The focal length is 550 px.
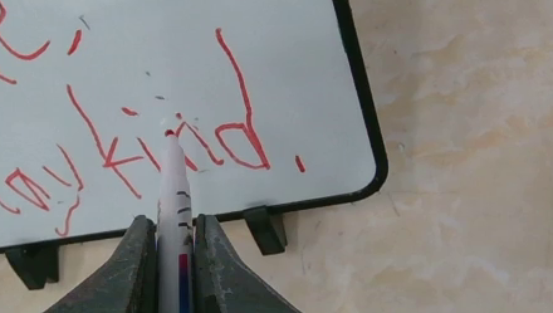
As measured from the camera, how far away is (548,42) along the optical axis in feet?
1.01

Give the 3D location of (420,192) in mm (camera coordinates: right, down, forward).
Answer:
(75, 19, 303)

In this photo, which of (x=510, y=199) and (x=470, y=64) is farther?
(x=470, y=64)

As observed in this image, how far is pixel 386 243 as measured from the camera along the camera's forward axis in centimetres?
29.9

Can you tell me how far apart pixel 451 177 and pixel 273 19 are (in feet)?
0.45

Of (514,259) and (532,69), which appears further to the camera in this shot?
(532,69)

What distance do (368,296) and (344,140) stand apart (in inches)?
3.52

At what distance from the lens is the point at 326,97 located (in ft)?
0.80

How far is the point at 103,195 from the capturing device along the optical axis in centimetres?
29.2

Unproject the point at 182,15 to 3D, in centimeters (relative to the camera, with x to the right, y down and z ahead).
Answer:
(-4.0, -5.9, 22.5)

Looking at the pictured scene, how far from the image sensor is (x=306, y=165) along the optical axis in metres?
0.27

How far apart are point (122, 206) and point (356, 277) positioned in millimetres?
132

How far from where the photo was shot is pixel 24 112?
10.32 inches

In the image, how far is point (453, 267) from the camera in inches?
11.35

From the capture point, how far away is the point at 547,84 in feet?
0.99

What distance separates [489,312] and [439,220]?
49 mm

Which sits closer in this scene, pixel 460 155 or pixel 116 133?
pixel 116 133

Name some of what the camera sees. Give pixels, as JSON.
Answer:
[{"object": "white marker pen", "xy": [171, 185]}]
